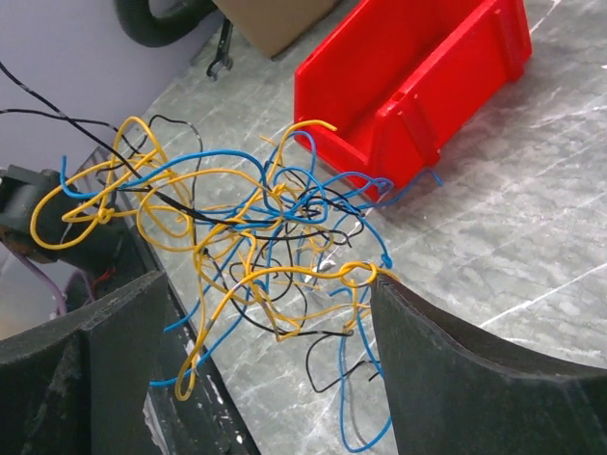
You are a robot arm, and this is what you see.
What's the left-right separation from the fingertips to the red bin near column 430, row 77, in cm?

right 10.2 centimeters

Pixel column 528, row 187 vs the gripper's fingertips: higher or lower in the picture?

higher

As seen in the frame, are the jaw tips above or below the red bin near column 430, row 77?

below

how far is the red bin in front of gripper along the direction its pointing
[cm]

around 17.1 centimeters

